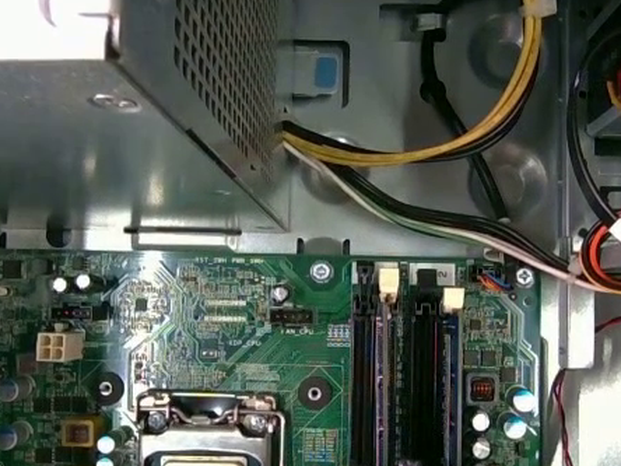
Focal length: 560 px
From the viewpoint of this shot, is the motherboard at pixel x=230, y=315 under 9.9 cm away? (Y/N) N.
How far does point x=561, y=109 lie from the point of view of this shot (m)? 0.208 m.
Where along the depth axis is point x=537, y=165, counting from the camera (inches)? 8.2 in.
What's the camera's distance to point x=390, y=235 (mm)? 208 mm.
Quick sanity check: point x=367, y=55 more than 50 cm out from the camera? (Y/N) N.
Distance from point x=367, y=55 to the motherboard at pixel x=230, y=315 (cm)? 11.3 cm.
